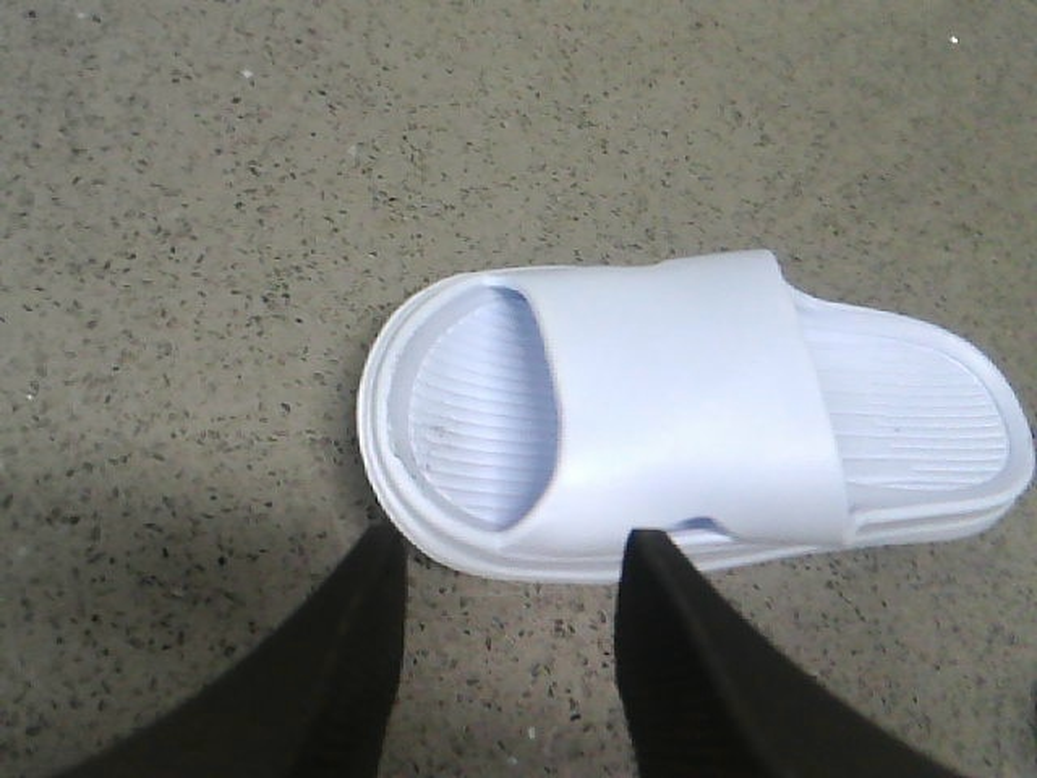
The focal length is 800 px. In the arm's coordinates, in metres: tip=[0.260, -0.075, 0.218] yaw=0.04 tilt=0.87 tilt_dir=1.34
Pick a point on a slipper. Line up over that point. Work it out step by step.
Slipper: at (548, 412)
Where the gripper would land: (376, 659)
Gap right in the image ≈ 0.036 m
Gap up in the image ≈ 0.063 m
Image right, in the arm's axes = (cos(yaw), sin(yaw)) = (cos(0.04), sin(0.04)) = (0.999, 0.040)
Image up, in the arm's axes = (-sin(yaw), cos(yaw)) = (-0.040, 0.999)
Move = gap right * image right + gap up * image up = 0.036 * (0.999, 0.040) + 0.063 * (-0.040, 0.999) = (0.033, 0.064) m
Target = tip + move = (0.260, -0.075) + (0.033, 0.064) = (0.293, -0.011) m
Length of the move = sqrt(0.033^2 + 0.064^2) = 0.072 m
Lined up before moving (within 0.02 m)? 0.072 >= 0.02, so no
